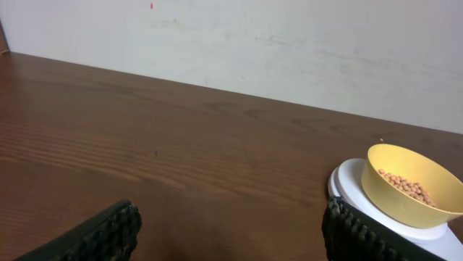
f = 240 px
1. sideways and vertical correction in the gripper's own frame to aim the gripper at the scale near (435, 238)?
right: 23.9 cm / down: 16.3 cm
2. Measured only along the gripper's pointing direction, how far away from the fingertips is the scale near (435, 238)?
12.1 cm
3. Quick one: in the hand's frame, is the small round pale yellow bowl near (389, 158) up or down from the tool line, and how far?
down: 11.5 cm
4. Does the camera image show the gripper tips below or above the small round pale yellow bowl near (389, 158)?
below
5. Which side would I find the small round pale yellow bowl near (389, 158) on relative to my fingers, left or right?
right
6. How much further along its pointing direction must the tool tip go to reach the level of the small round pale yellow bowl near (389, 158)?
22.0 cm
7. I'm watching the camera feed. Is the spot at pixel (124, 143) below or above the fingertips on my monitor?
above
